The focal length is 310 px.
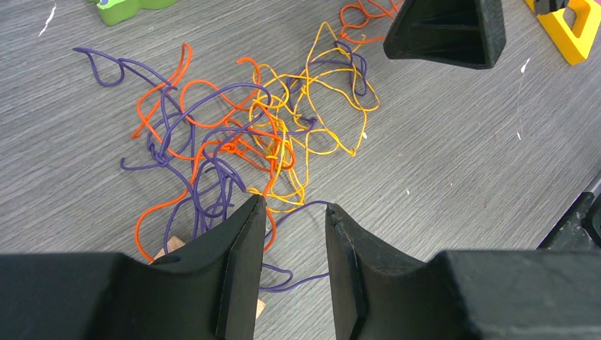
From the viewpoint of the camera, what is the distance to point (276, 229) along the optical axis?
0.224 metres

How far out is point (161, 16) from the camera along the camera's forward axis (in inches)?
8.88

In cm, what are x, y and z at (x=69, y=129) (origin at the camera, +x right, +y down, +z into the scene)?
(-14.8, -2.7, 19.4)

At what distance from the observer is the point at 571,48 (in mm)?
359

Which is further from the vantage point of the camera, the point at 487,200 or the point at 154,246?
the point at 487,200

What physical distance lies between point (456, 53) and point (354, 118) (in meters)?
0.098

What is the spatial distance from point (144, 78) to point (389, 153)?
199 millimetres

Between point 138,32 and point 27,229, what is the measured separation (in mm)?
146

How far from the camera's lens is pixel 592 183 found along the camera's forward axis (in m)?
0.346

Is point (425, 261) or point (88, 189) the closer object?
point (88, 189)

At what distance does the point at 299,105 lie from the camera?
0.248 meters

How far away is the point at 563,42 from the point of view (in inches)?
14.22

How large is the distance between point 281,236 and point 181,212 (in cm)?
7.1

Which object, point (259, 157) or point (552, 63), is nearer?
point (259, 157)

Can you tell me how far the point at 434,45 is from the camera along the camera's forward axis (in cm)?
18.9

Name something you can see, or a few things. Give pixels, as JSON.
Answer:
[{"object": "small wooden block", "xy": [169, 248]}]

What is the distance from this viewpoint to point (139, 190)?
0.659 feet

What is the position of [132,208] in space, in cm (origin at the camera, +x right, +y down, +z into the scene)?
(-10.9, 2.5, 19.7)
